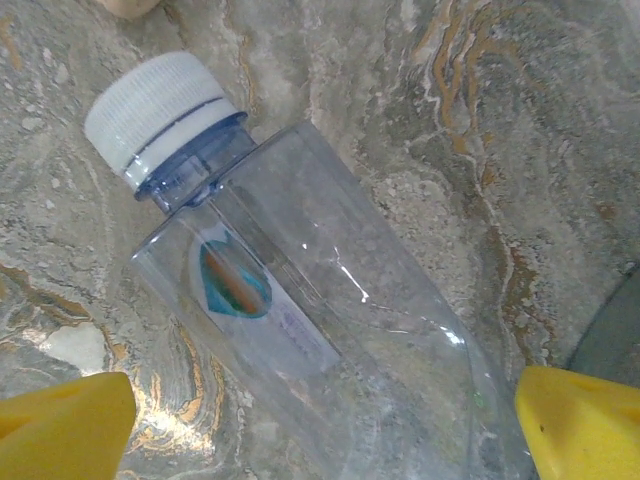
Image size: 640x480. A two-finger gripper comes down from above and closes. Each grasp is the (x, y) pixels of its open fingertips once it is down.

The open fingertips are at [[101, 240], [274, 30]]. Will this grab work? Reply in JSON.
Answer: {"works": true}

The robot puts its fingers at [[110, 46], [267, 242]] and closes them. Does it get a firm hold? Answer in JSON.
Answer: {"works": true}

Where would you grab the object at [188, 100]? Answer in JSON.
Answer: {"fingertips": [[121, 210], [270, 84]]}

